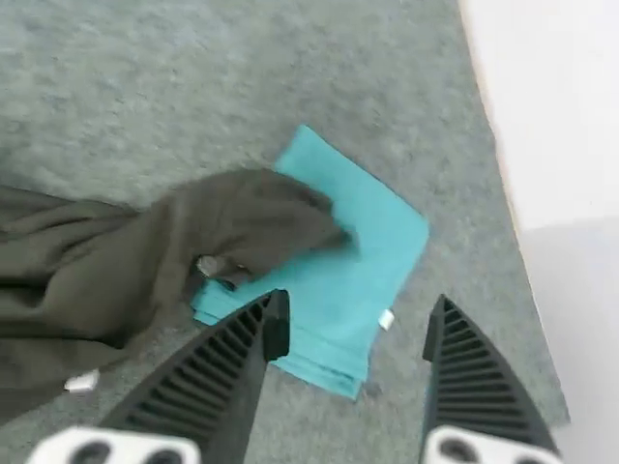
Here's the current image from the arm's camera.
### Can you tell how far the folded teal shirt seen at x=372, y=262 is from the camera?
approximately 35.4cm

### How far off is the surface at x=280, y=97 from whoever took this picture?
approximately 36.1cm

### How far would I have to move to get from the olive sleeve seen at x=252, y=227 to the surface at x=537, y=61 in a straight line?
approximately 30.9cm

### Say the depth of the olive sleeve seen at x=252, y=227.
approximately 31.0cm

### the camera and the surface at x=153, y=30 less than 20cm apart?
no

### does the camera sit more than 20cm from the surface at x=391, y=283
yes

